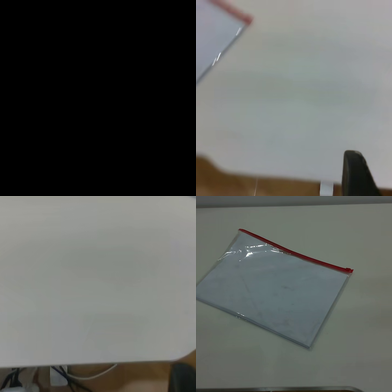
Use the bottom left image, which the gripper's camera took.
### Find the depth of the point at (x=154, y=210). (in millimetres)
It's 492mm away.

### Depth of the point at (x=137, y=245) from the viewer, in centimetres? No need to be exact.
Looks like 48cm.

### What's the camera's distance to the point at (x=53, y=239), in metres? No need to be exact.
It's 0.49m away.

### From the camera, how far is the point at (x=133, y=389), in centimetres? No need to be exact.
The camera is 133cm from the point at (x=133, y=389).

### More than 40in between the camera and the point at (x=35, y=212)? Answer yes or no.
no

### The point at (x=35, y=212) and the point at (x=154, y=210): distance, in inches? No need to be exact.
About 7in, straight-line.

